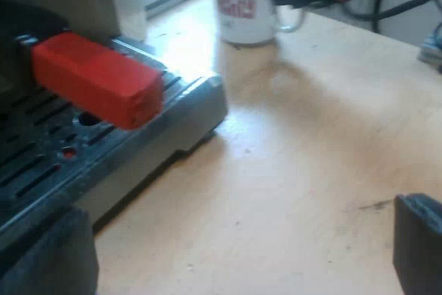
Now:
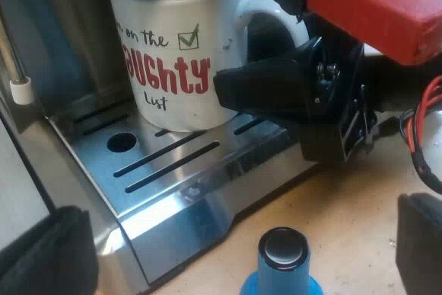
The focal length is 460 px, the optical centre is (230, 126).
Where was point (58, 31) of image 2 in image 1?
out of view
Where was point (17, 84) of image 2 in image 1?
out of view
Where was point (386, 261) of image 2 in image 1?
[183, 286]
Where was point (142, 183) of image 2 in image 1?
out of view
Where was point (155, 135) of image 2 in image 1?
out of view
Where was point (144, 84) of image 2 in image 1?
out of view
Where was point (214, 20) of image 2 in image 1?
out of view
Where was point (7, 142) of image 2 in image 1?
out of view
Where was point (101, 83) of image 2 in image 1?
out of view
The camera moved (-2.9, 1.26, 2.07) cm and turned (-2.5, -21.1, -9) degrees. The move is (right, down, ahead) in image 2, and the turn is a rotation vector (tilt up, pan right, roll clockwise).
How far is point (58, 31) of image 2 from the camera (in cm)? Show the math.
In image 1: out of view, so can't triangulate
Depth ≈ 29.6 cm
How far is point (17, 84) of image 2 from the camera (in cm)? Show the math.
In image 1: out of view, so can't triangulate
Depth ≈ 29.0 cm
